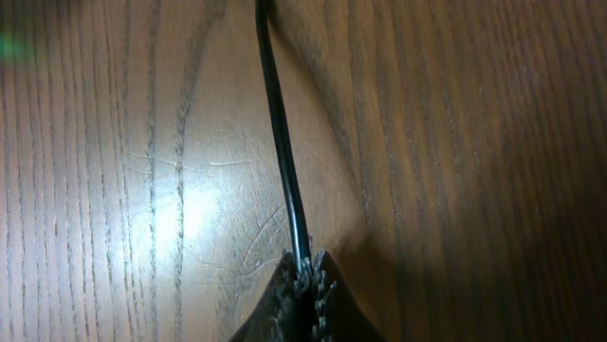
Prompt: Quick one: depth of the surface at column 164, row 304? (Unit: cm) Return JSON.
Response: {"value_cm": 12.9}

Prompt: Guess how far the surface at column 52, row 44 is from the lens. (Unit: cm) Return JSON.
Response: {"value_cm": 14.8}

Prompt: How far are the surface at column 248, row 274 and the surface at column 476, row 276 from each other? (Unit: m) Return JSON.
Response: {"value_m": 0.088}

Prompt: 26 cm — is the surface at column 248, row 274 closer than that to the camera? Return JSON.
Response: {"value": true}

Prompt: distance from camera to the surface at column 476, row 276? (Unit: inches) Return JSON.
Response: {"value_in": 4.5}

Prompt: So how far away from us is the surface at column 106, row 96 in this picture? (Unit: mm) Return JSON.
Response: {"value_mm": 141}

